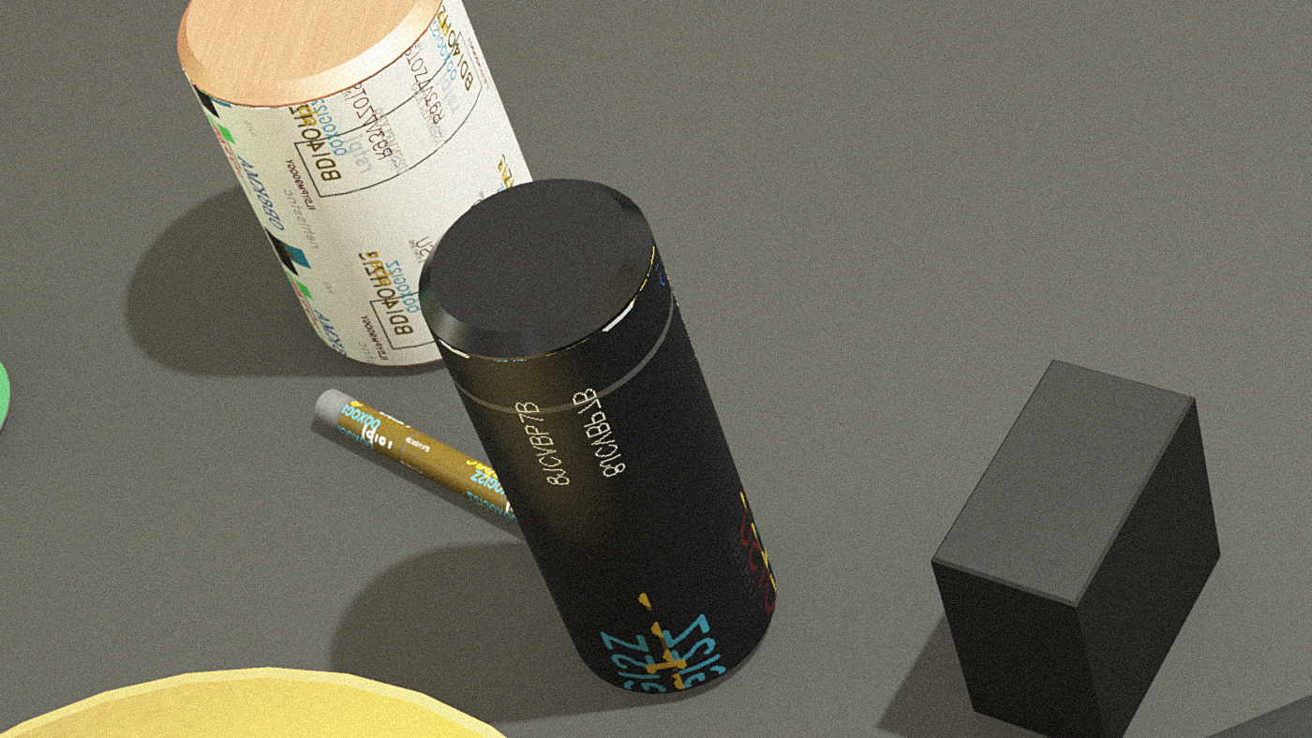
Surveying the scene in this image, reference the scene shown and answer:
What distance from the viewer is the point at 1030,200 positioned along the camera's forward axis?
2.497 feet

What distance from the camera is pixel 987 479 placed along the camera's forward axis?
2.041 feet

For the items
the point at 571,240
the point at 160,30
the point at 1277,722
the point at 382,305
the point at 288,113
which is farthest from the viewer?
the point at 160,30

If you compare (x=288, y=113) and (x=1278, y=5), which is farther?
(x=1278, y=5)

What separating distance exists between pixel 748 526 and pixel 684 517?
3.3 centimetres

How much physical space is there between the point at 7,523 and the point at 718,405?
20.5cm

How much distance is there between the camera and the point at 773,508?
712 mm

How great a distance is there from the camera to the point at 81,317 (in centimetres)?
82.7

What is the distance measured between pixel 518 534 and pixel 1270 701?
0.662 feet

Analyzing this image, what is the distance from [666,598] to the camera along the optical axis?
650 mm

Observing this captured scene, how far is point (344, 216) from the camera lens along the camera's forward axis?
28.69 inches

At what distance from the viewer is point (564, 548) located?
0.64 m

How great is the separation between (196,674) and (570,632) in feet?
0.30

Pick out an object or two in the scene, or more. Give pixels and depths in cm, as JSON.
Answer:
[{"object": "pen", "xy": [413, 450], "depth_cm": 74.3}, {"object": "can", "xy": [353, 148], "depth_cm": 71.1}]

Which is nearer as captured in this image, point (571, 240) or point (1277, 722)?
point (1277, 722)

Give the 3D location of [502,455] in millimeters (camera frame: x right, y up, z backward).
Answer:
(-34, -19, -619)

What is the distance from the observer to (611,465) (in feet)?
2.01

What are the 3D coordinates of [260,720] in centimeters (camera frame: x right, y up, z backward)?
(-9.4, -8.4, -66.1)
